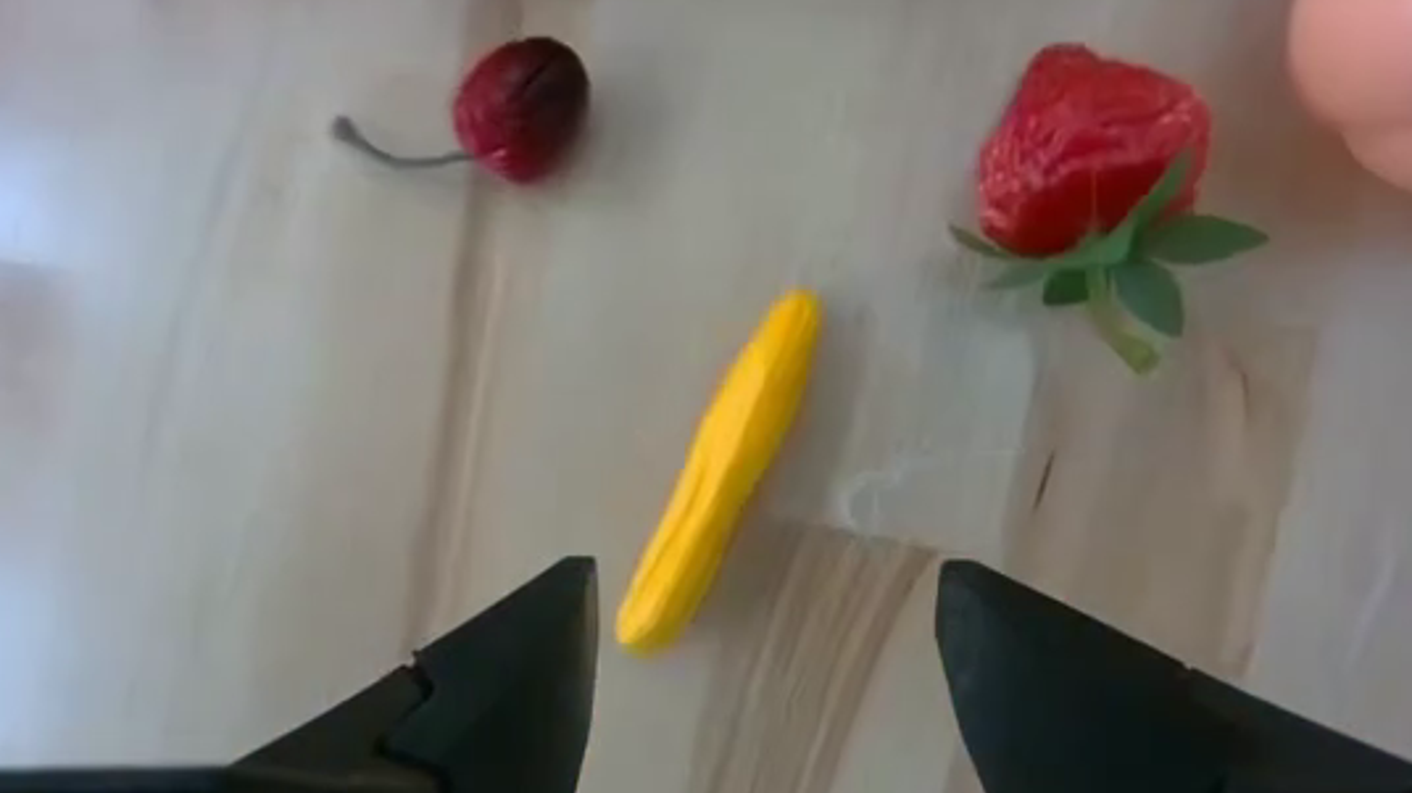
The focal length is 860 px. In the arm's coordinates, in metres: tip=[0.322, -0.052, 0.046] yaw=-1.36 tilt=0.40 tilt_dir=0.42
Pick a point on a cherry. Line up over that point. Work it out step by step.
Cherry: pixel (522, 101)
Where the gripper would land: (771, 564)
Offset right in the picture ~ -0.040 m
Offset up in the picture ~ 0.076 m
Picture right, in the arm's axes = (cos(yaw), sin(yaw)) = (cos(-1.36), sin(-1.36)) = (0.209, -0.978)
Picture up, in the arm's axes = (-sin(yaw), cos(yaw)) = (0.978, 0.209)
Move = offset right * picture right + offset up * picture up = -0.040 * (0.209, -0.978) + 0.076 * (0.978, 0.209) = (0.066, 0.055) m
Target = tip + move = (0.322, -0.052) + (0.066, 0.055) = (0.388, 0.003) m
Length of the move = sqrt(0.066**2 + 0.055**2) = 0.086 m
Lined up to begin with (within 0.02 m)? 0.086 >= 0.02, so no
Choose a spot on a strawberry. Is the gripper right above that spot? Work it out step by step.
Strawberry: pixel (1081, 164)
Where the gripper would land: (771, 564)
Offset right in the picture ~ 0.043 m
Offset up in the picture ~ 0.059 m
Picture right, in the arm's axes = (cos(yaw), sin(yaw)) = (cos(-1.36), sin(-1.36)) = (0.209, -0.978)
Picture up, in the arm's axes = (-sin(yaw), cos(yaw)) = (0.978, 0.209)
Move = offset right * picture right + offset up * picture up = 0.043 * (0.209, -0.978) + 0.059 * (0.978, 0.209) = (0.067, -0.030) m
Target = tip + move = (0.322, -0.052) + (0.067, -0.030) = (0.389, -0.082) m
Length of the move = sqrt(0.067**2 + (-0.030)**2) = 0.073 m
Lined up (within 0.02 m)? 0.073 >= 0.02, so no
